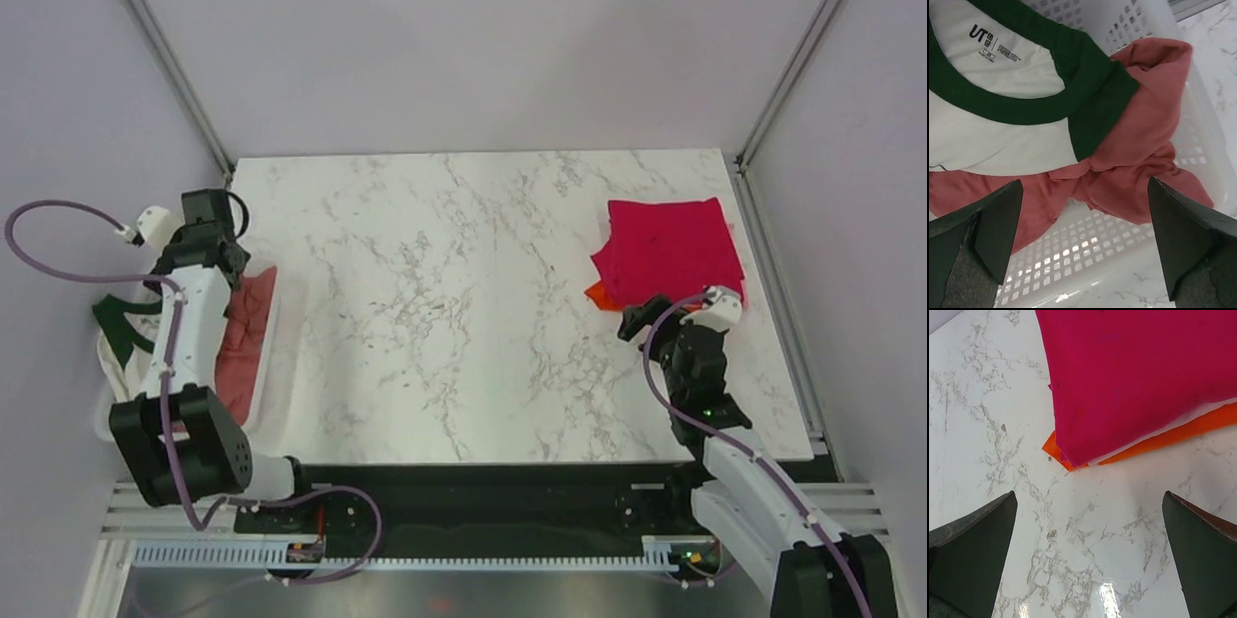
**By what amount is the spot at (933, 405) deeper than the spot at (1172, 325)? No need to be exact.**
Approximately 257 mm.

**Compute the depth of the magenta tee at pixel (1166, 369) in camera coordinates. No need to be exact.**
The magenta tee at pixel (1166, 369) sits about 176 mm away.

**Give the 3D distance separating the magenta tee at pixel (1166, 369) and the spot at (987, 515). No need to be exact.**
My estimate is 145 mm.

**In this photo, does the spot at (1236, 479) lie less than 300 mm from the point the shot was taken from? (Y/N)**
Y.

**For the log: distance between the spot at (1172, 325) and the spot at (1236, 479)? No need to be exact.**
I'd say 128 mm.

